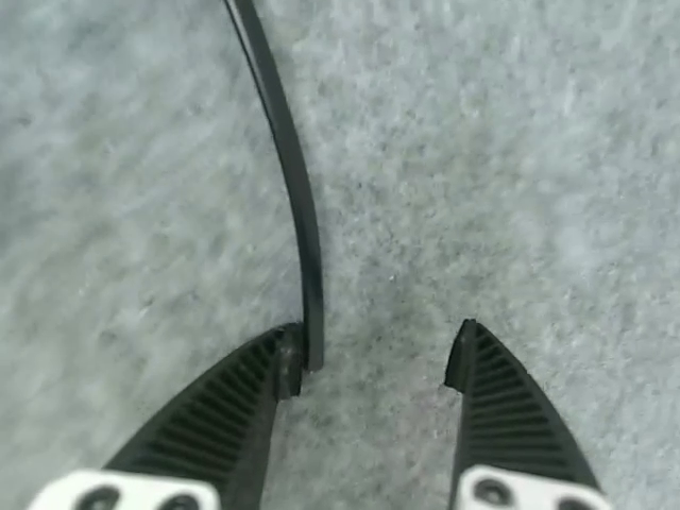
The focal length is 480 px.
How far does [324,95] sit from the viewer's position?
0.09 metres

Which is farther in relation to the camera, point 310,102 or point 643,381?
point 643,381

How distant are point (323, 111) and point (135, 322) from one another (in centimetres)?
5.2

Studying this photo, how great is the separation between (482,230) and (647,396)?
0.09 meters

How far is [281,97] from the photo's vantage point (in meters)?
0.08

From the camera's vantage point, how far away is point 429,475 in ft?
0.40

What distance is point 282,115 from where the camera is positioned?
84 mm

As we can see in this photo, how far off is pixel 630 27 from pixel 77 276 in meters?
0.13

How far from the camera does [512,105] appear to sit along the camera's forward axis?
104 millimetres

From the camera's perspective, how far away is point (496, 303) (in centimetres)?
11.7

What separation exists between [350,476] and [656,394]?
103 millimetres

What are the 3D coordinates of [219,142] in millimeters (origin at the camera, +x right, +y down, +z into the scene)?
(-23, -20, 84)

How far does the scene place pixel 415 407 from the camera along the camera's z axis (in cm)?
11.5

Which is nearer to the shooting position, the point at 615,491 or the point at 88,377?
the point at 88,377

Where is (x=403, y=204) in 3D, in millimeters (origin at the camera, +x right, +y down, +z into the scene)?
(11, -11, 100)

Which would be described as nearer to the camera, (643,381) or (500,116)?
(500,116)

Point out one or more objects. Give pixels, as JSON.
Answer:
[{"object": "cord", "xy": [285, 159]}]

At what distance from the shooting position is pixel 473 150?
0.10m
